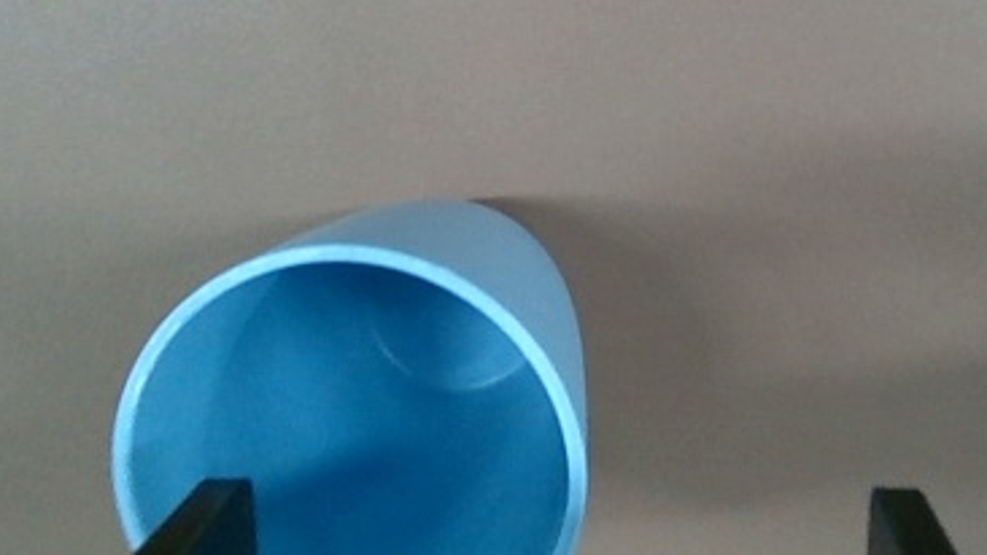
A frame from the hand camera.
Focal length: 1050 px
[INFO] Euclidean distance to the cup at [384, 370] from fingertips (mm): 121
